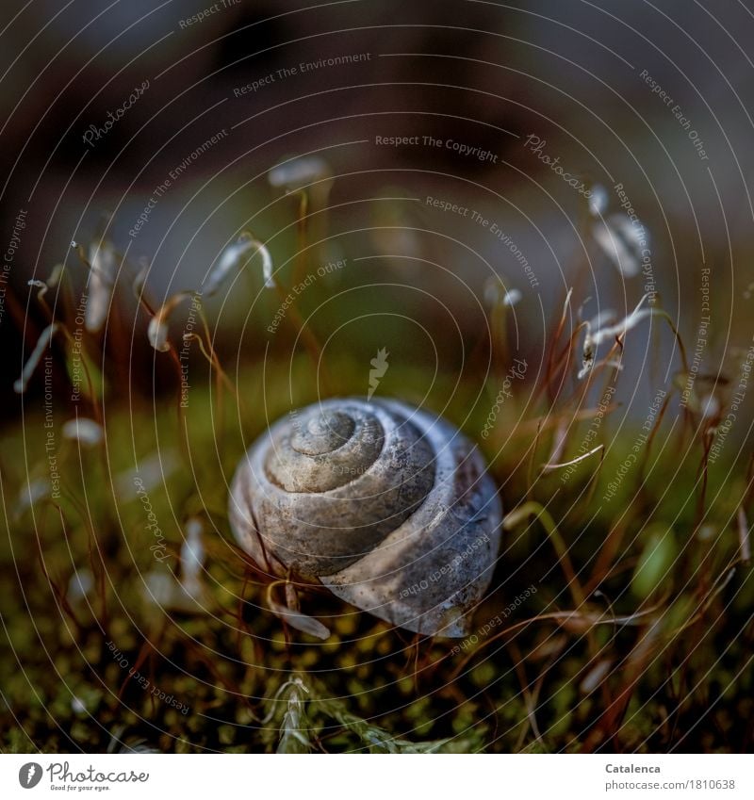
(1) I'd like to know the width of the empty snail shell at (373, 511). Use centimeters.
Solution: 1.8 centimeters
